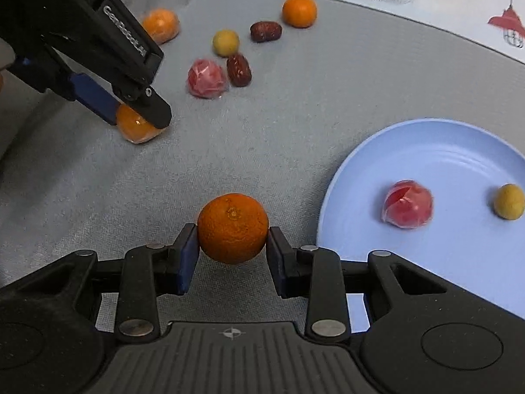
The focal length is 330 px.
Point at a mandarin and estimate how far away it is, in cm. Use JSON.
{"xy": [233, 228], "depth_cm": 13.1}
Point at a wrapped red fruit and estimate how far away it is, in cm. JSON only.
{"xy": [407, 204], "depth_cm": 17.3}
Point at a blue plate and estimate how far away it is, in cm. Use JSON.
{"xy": [454, 257], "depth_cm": 16.7}
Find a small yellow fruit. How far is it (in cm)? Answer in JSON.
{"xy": [509, 201], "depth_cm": 16.7}
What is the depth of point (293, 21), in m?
0.33
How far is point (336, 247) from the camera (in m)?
0.18
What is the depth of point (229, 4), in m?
0.38
